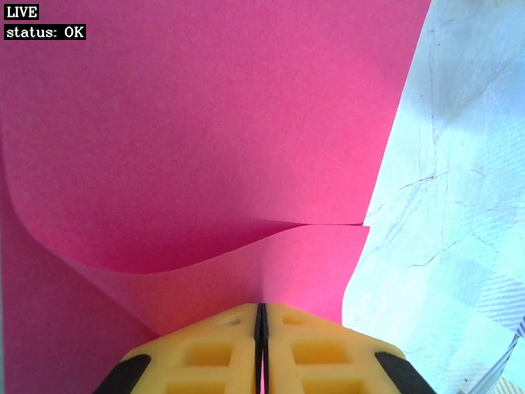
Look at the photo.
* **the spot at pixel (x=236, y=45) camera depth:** 6.1 cm
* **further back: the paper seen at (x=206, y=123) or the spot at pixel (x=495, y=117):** the spot at pixel (x=495, y=117)
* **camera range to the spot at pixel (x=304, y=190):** 8.7 cm
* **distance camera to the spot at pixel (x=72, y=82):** 4.8 cm
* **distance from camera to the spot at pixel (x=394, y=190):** 11.6 cm
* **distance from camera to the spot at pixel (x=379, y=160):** 10.4 cm
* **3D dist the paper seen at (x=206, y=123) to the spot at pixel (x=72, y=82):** 2.4 cm
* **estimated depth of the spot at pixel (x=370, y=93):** 9.0 cm
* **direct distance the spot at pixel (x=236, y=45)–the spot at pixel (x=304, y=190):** 4.1 cm
